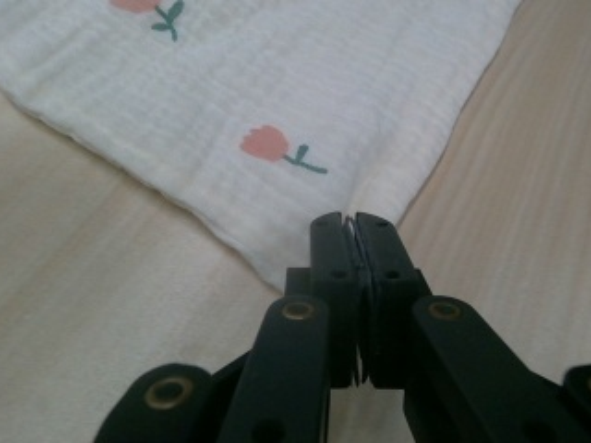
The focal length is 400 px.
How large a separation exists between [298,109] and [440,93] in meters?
0.064

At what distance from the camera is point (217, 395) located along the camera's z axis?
0.058m

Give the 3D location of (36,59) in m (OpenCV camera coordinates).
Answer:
(-0.100, -0.062, 0.157)

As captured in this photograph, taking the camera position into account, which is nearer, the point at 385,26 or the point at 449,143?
the point at 449,143

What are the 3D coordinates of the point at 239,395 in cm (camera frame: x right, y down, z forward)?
(-0.7, 2.3, 5.3)

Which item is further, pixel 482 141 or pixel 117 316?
pixel 482 141

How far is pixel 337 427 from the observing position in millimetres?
118

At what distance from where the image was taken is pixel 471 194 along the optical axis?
15.6 cm

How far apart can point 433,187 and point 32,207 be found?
5.65 inches

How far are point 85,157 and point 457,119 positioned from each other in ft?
0.486

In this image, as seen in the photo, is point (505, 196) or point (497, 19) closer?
point (505, 196)

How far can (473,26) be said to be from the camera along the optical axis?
0.192 meters

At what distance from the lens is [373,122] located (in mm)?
163

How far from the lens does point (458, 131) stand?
16.8cm

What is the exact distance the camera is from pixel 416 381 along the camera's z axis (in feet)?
0.236

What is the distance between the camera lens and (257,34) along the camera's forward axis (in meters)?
0.176

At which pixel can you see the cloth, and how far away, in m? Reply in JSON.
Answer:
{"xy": [307, 102], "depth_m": 0.164}

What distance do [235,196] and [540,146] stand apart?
0.434ft
